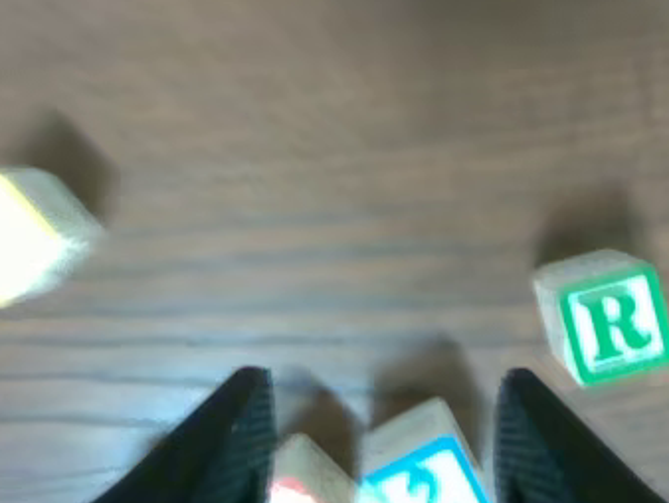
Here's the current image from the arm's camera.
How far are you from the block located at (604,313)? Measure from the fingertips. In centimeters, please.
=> About 10.8 cm.
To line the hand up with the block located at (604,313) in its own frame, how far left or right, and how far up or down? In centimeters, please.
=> Right 6.5 cm, down 4.4 cm.
